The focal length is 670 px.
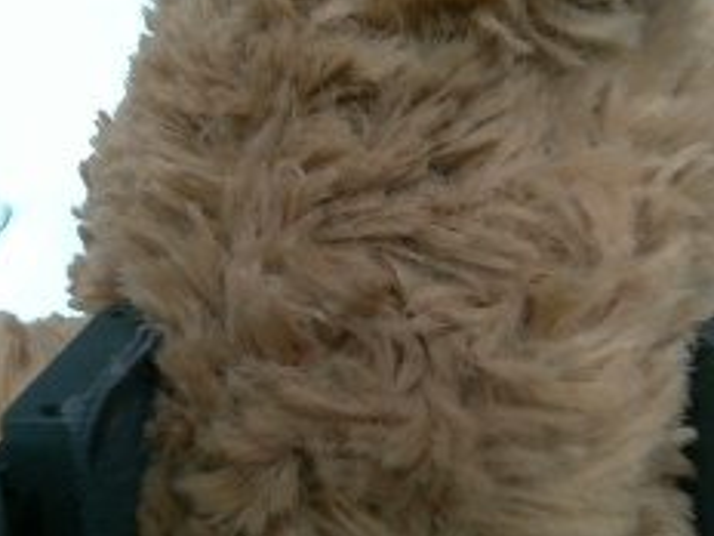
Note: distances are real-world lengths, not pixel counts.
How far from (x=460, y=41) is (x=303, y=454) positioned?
51mm

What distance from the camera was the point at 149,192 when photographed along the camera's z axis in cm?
8.5

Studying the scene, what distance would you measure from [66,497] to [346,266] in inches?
1.50

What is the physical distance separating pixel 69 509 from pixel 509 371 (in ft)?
0.160

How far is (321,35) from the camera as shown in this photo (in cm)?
8.0

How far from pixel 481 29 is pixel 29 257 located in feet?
0.758

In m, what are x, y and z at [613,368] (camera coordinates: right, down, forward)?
(0.029, 0.011, 0.076)

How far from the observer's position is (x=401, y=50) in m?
0.079

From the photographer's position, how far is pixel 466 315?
7.5cm

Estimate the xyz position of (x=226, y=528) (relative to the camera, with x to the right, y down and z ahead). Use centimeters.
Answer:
(-1.5, 3.0, 7.6)

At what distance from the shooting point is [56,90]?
0.298 meters

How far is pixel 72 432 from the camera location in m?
0.065

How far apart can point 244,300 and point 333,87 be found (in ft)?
0.090

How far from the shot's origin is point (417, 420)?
0.244ft

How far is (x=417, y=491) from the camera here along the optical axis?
7.4 cm

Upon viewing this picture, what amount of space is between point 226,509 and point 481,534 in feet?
0.095

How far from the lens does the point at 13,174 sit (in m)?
0.278

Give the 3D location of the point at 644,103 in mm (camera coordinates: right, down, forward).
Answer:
(34, -19, 80)
